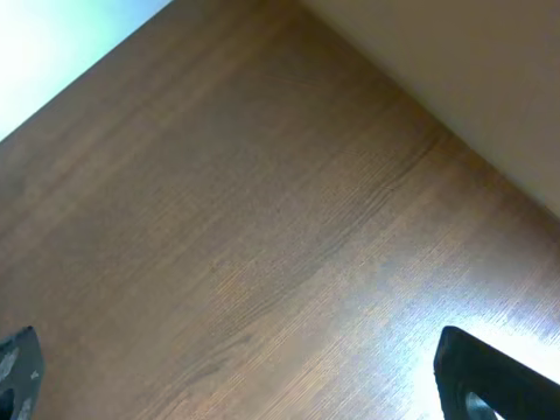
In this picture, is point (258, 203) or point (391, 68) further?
point (391, 68)

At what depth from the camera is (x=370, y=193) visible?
1.645ft

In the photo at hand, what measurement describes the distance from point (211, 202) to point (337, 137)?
189mm

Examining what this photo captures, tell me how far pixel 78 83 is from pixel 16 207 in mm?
192

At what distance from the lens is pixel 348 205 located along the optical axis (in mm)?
496

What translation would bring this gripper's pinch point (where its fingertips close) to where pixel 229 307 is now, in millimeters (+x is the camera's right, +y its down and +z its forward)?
(-53, 84, 362)

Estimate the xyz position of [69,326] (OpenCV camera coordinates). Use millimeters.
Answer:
(-257, 142, 438)

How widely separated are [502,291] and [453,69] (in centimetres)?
27.1

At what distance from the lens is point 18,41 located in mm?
401

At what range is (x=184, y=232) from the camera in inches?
18.62

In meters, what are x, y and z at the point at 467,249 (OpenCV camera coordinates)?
(0.231, 0.049, 0.494)

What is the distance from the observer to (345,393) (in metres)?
0.446

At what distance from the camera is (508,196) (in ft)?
1.684

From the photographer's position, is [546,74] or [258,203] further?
[258,203]

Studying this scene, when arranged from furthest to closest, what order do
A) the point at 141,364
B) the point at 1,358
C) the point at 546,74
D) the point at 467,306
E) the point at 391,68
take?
the point at 391,68 > the point at 467,306 > the point at 141,364 > the point at 546,74 > the point at 1,358

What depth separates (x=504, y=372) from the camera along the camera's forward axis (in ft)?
0.249

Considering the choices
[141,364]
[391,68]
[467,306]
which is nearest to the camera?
[141,364]

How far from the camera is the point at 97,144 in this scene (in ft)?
1.611

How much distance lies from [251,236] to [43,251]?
0.875 ft

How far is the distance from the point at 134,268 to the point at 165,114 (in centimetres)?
21.2

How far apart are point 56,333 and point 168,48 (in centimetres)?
41.0

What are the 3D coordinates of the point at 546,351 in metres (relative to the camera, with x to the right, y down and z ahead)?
(0.310, 0.166, 0.474)

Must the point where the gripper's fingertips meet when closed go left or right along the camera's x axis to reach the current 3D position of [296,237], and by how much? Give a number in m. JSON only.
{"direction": "right", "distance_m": 0.030}

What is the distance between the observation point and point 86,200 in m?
0.473

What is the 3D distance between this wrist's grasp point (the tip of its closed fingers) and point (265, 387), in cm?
38.7

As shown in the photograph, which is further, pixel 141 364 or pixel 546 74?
pixel 141 364

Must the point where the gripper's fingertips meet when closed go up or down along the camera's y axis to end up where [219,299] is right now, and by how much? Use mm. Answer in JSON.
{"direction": "down", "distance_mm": 74}
